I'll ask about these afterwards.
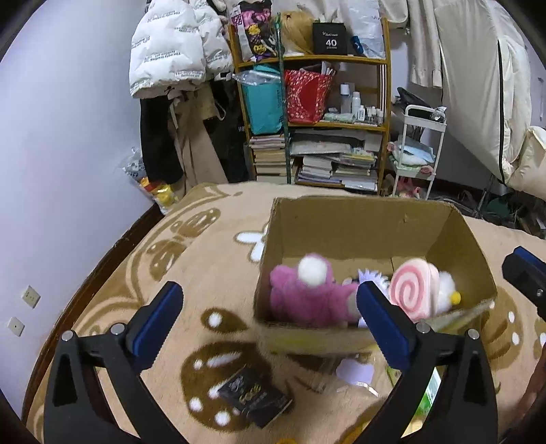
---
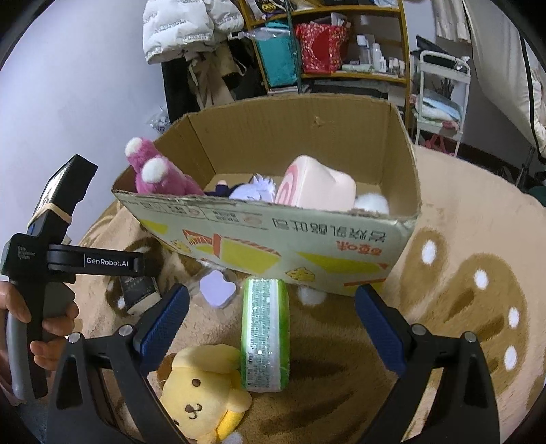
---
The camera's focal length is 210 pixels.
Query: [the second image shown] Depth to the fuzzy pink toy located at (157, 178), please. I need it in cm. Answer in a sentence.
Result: The distance from the camera to the fuzzy pink toy located at (157, 178) is 13.1 cm.
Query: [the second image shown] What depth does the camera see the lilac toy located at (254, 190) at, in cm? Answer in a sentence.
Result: The camera is separated from the lilac toy located at (254, 190) by 19.6 cm.
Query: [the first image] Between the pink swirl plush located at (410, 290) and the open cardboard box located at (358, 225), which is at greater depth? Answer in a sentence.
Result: Comparing how far the pink swirl plush located at (410, 290) and the open cardboard box located at (358, 225) are from the camera, the farther is the open cardboard box.
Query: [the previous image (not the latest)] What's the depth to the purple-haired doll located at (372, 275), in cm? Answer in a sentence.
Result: The depth of the purple-haired doll located at (372, 275) is 21.6 cm.
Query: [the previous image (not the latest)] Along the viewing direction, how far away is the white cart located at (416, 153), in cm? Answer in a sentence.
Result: The distance from the camera to the white cart located at (416, 153) is 70.0 cm.
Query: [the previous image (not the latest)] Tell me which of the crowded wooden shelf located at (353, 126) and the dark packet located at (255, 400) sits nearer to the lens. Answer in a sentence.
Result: Of the crowded wooden shelf located at (353, 126) and the dark packet located at (255, 400), the one in front from the camera's view is the dark packet.
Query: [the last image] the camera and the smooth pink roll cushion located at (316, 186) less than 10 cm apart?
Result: no
